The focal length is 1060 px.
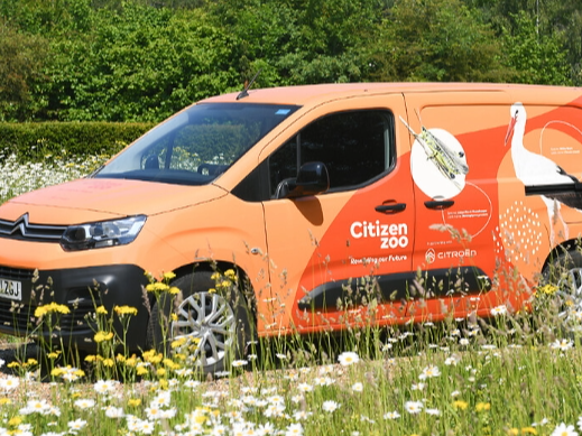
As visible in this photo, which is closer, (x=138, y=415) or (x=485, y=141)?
(x=138, y=415)

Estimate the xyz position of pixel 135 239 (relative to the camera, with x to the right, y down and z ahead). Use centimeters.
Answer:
(-91, 12, 618)

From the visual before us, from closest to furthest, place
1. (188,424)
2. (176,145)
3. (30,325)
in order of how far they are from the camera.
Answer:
(188,424) < (30,325) < (176,145)

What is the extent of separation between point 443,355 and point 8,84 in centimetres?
3299

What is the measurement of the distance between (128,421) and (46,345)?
308 centimetres

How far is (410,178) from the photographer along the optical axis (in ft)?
23.4

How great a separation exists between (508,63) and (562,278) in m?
45.0

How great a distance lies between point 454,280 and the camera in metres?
7.25

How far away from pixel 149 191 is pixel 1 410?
2.21 metres

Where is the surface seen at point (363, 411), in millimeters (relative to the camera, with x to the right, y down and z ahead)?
(292, 776, 4221)

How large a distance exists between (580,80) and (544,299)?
51033mm

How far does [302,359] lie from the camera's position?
4.81m

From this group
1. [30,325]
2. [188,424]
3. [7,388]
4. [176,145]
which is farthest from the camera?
[176,145]

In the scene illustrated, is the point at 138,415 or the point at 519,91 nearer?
the point at 138,415

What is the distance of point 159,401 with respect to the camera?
413 cm

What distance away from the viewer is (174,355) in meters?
4.99

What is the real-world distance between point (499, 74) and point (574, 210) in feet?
108

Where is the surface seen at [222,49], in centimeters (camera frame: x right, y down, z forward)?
(-253, -622, 3910)

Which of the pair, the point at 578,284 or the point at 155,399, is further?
the point at 578,284

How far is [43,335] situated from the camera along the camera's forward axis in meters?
6.10

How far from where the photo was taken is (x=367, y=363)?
4915 mm

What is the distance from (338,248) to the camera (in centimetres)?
682

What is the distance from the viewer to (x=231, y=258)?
6473 millimetres
